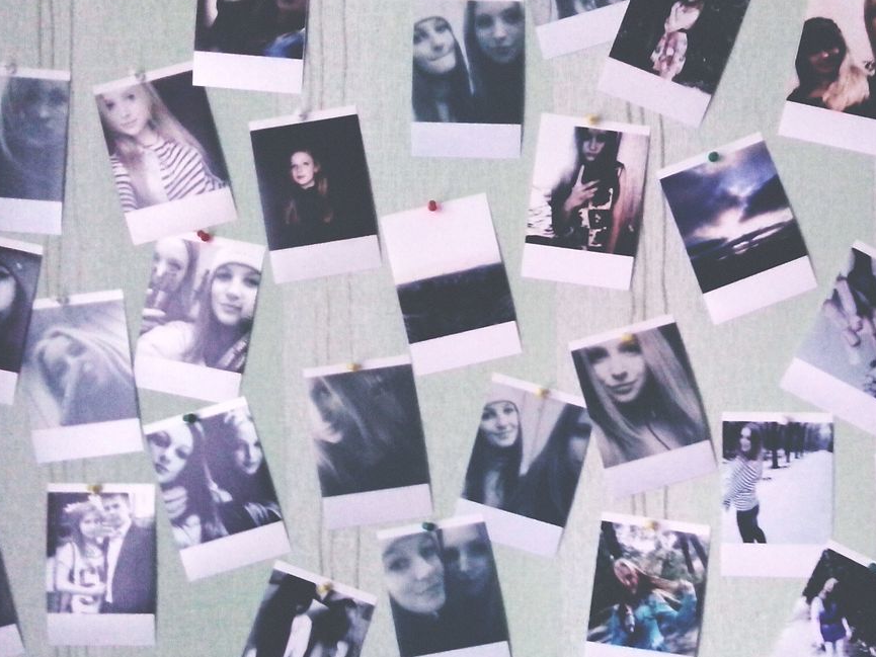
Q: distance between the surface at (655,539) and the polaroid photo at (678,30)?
About 30.4 centimeters
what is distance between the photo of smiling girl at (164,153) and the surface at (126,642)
About 29.9 centimeters
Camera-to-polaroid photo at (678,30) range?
About 76.8 centimeters
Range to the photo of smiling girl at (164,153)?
About 77.9 centimeters
